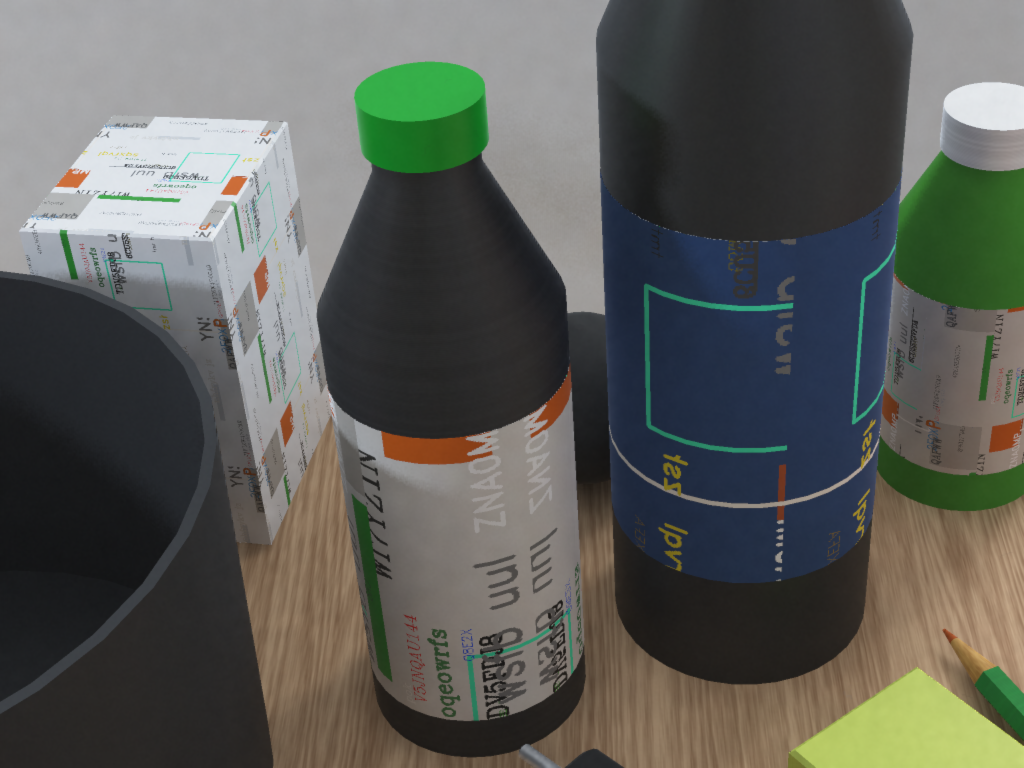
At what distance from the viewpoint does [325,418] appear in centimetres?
59.8

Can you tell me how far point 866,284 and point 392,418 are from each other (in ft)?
0.40

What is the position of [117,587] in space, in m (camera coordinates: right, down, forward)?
(-0.124, 0.064, 0.533)

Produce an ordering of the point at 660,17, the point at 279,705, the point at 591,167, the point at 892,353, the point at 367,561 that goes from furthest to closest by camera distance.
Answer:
the point at 591,167, the point at 892,353, the point at 279,705, the point at 367,561, the point at 660,17

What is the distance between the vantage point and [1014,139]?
47.7 cm

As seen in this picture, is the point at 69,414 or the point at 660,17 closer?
the point at 660,17

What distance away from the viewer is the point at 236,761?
0.43 metres

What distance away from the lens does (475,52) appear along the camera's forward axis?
0.76 meters

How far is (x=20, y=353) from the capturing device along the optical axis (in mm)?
490

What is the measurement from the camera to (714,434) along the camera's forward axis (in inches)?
17.19

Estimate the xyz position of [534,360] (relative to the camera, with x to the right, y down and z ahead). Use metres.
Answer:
(0.005, -0.006, 0.404)

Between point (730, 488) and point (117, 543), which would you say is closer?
point (730, 488)

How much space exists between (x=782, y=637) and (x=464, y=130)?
18.4 cm

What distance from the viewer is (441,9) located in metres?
0.75

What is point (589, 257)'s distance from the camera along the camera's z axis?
82.6 cm

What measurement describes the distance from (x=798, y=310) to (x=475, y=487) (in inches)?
3.55

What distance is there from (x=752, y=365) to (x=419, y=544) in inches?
3.74
